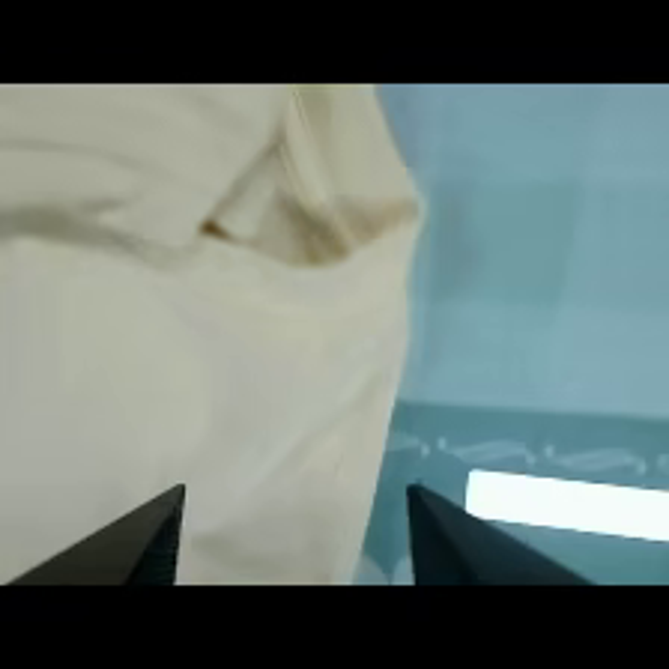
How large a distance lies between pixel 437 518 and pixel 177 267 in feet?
0.40

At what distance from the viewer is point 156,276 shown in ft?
0.77

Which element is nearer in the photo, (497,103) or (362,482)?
(497,103)

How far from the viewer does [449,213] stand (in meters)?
0.21

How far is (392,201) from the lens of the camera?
0.21 m

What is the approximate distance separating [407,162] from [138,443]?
0.482 feet

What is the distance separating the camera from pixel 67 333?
0.827 feet

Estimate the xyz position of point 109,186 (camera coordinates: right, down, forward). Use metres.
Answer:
(-0.059, -0.060, 0.222)

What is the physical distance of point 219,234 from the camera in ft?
0.74

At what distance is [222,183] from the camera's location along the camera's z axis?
217mm

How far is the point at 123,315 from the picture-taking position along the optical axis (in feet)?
0.81

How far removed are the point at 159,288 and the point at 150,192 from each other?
3.3 centimetres

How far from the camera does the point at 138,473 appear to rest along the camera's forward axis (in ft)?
0.91

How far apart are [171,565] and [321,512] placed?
4.07 inches

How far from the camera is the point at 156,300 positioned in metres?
0.24

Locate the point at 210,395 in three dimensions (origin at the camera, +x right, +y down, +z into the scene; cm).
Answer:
(-3.0, 0.9, 25.5)

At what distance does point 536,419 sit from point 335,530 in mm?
91

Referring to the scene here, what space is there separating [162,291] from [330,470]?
0.09m

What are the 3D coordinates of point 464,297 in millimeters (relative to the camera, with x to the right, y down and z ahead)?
(57, -24, 223)
